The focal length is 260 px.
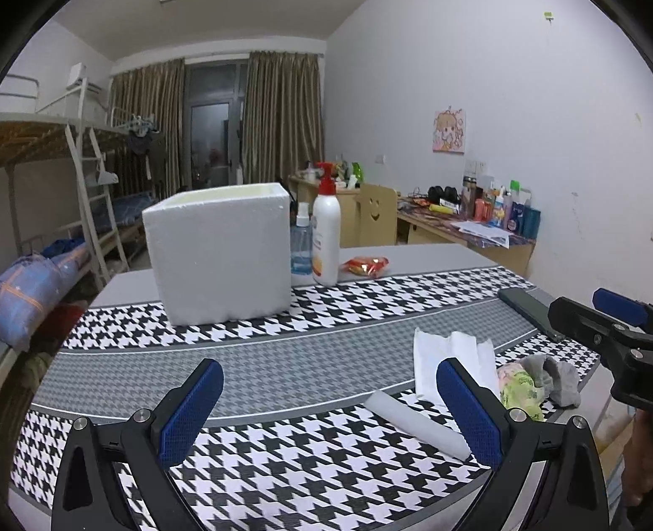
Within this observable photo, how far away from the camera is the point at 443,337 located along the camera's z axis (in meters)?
0.299

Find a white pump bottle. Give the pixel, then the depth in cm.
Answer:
[326,236], 39.5 cm

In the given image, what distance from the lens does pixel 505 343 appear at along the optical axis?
283 millimetres

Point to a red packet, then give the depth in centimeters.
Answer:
(365,265), 46.5 centimeters

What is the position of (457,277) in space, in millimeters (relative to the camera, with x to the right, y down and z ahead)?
(271, 20, 485)

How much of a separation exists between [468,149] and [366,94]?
5.036ft

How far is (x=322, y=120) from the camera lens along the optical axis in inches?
137.61

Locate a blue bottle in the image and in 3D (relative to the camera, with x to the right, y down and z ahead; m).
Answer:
(301, 244), at (-0.044, -0.037, 0.454)

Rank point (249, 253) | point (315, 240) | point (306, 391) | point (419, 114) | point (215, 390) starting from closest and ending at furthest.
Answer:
point (215, 390) < point (306, 391) < point (249, 253) < point (315, 240) < point (419, 114)

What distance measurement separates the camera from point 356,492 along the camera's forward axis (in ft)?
0.426

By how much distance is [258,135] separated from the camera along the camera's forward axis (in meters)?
3.281

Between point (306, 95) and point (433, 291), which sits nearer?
point (433, 291)

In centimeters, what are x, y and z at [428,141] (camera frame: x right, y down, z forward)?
(72.2, -89.4, 159.4)

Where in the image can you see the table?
(285,362)

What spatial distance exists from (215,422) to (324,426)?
0.317 ft

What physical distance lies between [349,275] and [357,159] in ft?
8.301

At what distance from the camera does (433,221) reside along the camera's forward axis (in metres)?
0.976

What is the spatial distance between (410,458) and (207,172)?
404.1 centimetres

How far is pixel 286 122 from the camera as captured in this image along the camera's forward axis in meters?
3.338

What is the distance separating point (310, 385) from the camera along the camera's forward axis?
0.232 m

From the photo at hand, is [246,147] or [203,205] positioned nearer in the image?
[203,205]
